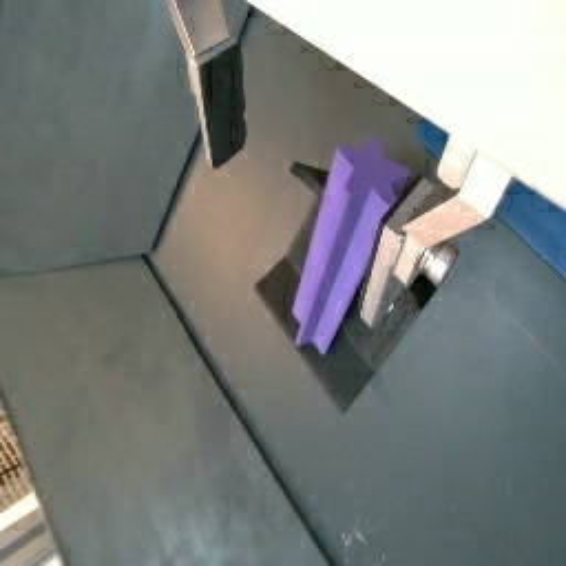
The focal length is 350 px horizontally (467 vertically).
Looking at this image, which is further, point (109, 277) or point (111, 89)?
point (109, 277)

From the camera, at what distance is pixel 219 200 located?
1.288 feet

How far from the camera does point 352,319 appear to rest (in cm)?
31.4

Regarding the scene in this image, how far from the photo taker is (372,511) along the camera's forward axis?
0.33 m

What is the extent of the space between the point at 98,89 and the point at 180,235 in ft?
0.48

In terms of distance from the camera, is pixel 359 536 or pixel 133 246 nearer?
pixel 359 536

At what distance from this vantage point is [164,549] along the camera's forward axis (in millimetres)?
351

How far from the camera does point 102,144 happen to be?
39.1cm

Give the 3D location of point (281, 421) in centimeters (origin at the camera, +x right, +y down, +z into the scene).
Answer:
(0.6, 11.3, 37.4)

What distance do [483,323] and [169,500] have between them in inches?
12.96

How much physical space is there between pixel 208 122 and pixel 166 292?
34.0 centimetres

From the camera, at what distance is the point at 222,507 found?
1.195 feet

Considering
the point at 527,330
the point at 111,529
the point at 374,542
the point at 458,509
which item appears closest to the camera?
the point at 527,330

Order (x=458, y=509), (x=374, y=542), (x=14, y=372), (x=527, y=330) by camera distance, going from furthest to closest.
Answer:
(x=14, y=372)
(x=374, y=542)
(x=458, y=509)
(x=527, y=330)

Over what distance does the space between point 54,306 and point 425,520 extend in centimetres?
46.1

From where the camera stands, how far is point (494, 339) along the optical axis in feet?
0.86

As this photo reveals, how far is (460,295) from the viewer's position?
0.27 m

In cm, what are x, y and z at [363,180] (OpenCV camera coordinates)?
(4.8, -4.2, 18.8)

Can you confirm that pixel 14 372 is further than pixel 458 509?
Yes

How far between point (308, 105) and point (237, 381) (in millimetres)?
239

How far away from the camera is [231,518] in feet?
1.18

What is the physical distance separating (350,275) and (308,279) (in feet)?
0.16

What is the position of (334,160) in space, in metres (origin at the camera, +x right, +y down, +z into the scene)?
(0.034, -0.054, 0.201)
